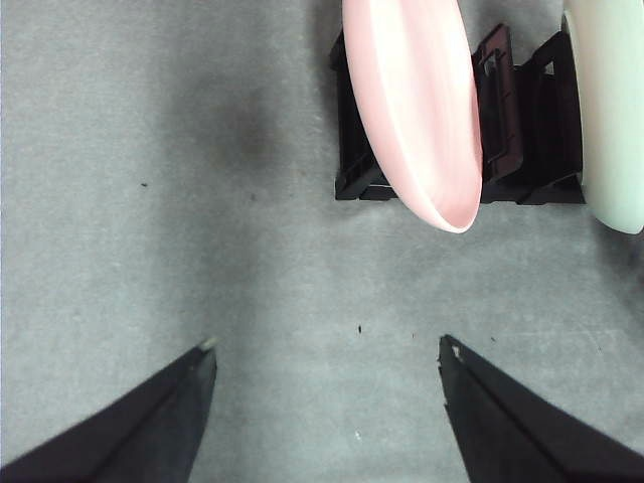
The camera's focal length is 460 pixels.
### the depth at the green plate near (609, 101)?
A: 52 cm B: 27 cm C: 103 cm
B

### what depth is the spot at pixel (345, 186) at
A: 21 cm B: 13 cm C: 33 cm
C

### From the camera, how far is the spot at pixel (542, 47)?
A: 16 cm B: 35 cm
B

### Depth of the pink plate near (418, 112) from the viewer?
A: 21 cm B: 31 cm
B

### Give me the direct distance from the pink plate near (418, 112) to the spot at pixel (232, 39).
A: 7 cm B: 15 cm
B

